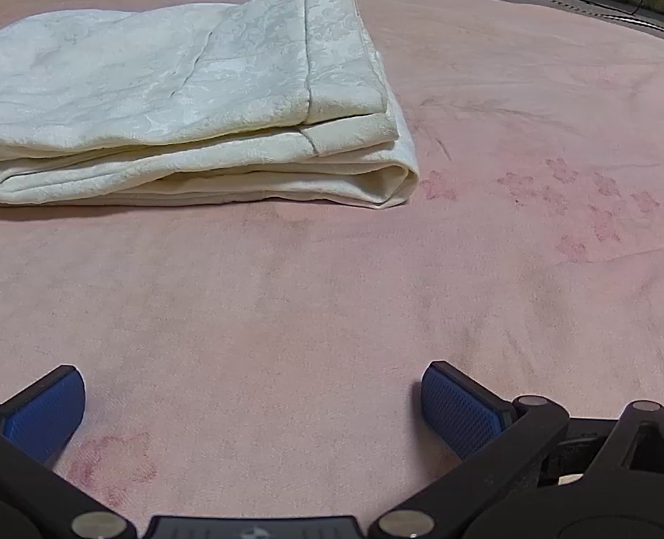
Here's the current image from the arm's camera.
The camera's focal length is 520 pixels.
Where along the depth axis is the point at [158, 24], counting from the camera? About 313mm from the camera.
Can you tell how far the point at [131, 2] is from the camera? The camera is 502mm from the point at [131, 2].
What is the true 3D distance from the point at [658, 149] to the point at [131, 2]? That's roughly 541mm.
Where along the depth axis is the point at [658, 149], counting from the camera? I'd estimate 306mm.
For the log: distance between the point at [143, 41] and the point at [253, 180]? Close to 163mm.
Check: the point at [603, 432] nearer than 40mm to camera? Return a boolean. false
